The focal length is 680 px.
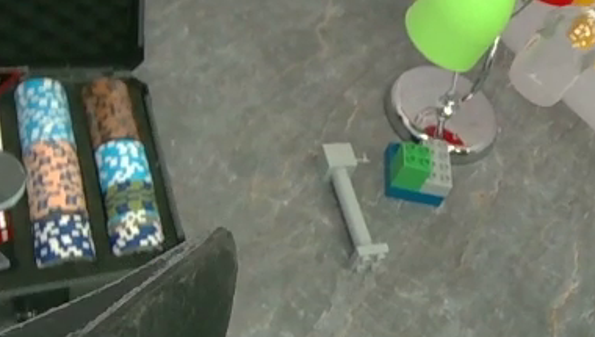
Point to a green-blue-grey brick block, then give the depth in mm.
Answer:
(418, 171), 700 mm

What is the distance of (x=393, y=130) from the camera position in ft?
2.62

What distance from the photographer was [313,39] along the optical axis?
861mm

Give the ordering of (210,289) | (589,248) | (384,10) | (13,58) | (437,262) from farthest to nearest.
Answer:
1. (384,10)
2. (589,248)
3. (437,262)
4. (13,58)
5. (210,289)

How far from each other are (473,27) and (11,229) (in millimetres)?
401

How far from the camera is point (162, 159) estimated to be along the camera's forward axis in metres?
0.64

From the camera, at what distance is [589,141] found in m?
0.88

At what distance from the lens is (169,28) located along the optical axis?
31.80 inches

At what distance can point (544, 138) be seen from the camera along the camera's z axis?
0.86 metres

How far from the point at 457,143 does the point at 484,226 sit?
109 mm

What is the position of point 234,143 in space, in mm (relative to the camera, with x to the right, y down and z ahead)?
(-62, -26, 730)

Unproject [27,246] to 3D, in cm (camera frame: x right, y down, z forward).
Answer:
(-19.5, 5.8, 55.4)

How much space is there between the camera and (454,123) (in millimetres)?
809

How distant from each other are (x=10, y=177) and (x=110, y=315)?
20.17 inches

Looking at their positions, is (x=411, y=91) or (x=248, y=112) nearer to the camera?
(x=248, y=112)

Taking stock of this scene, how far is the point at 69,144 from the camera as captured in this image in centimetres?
60.5

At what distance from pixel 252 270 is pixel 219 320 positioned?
505 millimetres

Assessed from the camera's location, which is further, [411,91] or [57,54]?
[411,91]
